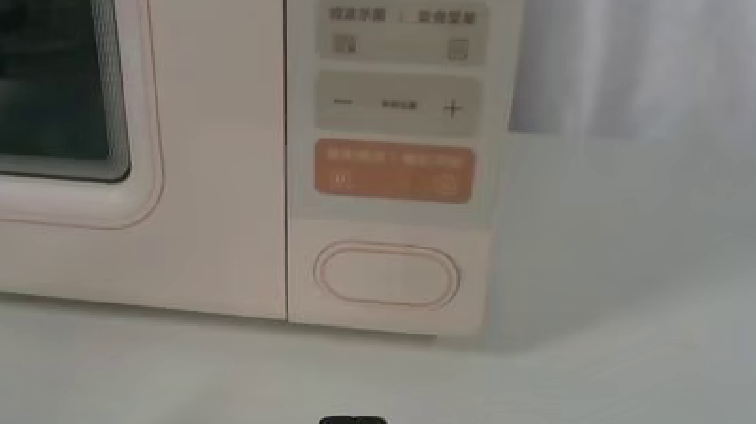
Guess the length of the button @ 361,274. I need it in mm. 57 millimeters
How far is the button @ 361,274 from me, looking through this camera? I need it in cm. 29.9 centimeters
